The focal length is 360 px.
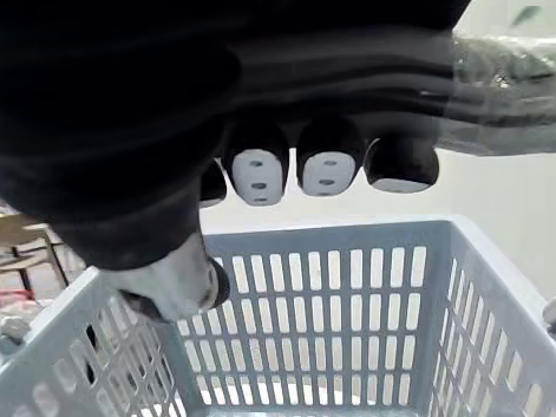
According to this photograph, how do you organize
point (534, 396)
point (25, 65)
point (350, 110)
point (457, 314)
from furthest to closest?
point (457, 314), point (534, 396), point (350, 110), point (25, 65)

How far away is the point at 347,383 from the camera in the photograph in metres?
0.333

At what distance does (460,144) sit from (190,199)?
6.8cm

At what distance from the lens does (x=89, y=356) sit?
20.8 cm

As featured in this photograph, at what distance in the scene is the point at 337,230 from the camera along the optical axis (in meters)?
0.271

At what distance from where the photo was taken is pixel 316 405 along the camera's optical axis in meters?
0.335

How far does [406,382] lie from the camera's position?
1.082ft

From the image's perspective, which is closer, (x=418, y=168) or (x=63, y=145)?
(x=63, y=145)

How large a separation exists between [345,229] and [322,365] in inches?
5.60

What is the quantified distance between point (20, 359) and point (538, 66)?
0.688ft

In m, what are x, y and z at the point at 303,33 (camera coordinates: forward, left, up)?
(0.075, -0.005, 0.036)

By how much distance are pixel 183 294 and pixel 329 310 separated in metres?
0.234

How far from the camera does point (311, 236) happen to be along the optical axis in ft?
0.903

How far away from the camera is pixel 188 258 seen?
0.083 metres

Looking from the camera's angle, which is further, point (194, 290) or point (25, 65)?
point (194, 290)

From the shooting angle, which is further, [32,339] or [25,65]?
[32,339]

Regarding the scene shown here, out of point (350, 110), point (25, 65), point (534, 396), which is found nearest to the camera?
point (25, 65)

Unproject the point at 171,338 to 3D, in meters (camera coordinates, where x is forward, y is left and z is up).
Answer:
(0.318, 0.096, -0.118)

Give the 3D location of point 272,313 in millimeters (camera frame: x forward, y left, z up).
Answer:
(291, 5, -85)

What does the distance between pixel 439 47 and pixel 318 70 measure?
26 millimetres

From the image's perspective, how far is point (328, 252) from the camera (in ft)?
0.918

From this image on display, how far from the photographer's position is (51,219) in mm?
62

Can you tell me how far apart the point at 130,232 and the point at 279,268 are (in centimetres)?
25.7
